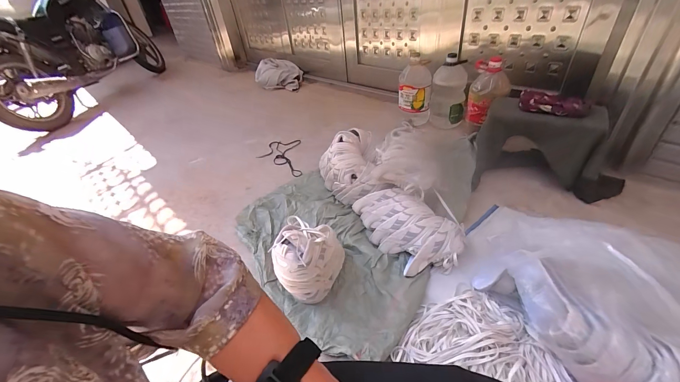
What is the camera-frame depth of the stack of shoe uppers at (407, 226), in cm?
92.8
